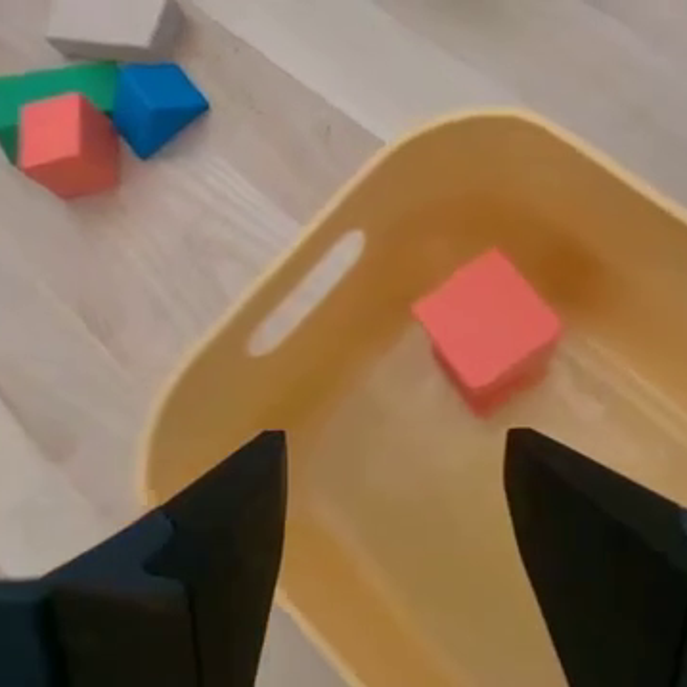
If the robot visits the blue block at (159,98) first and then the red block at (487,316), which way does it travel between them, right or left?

right

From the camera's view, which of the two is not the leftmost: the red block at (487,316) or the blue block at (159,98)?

the red block

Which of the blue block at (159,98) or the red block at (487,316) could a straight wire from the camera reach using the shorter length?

the red block

